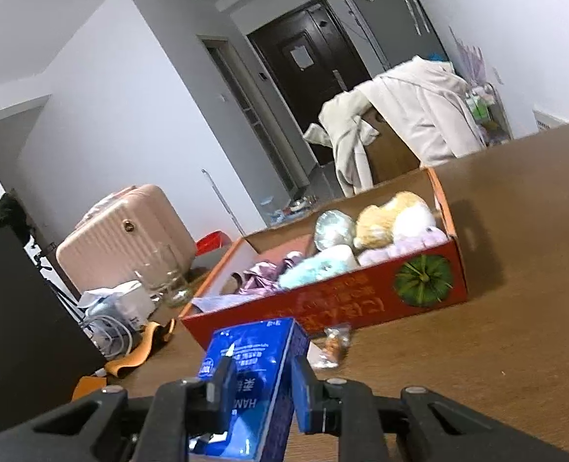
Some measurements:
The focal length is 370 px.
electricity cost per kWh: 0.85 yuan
how far away is the spot at column 257, row 382 from the point at column 306, row 145 -> 495 centimetres
Estimate how far from the lens the red cardboard box at column 361, row 306 is. -> 34 centimetres
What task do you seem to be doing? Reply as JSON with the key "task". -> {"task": "picking up or placing the blue box"}
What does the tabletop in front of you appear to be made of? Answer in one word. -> Wood
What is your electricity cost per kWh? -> My electricity cost is 0.85 yuan per kWh.
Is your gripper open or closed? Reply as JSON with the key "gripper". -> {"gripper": "open"}
what's the gap in depth from the point at column 89, row 147 to the point at column 280, row 67 -> 138 centimetres
What depth does the camera see the spot at column 257, row 382 at? -> 13 centimetres
